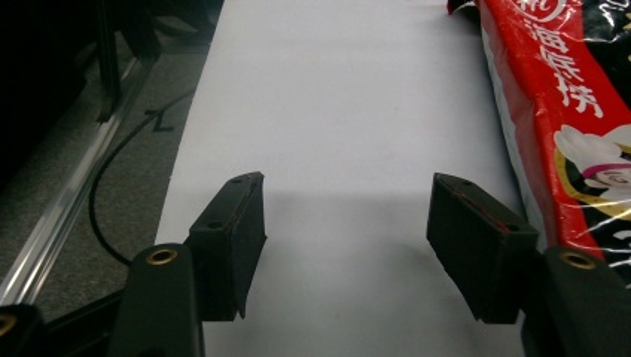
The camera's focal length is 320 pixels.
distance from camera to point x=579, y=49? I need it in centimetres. 13.9 centimetres
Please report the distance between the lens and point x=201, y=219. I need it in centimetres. 7.2 centimetres
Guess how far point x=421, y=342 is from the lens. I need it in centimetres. 9.8 centimetres
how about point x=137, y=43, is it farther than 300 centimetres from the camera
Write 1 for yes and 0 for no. 0
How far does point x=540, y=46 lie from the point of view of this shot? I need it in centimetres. 13.3 centimetres
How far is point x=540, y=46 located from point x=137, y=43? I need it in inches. 54.5 inches
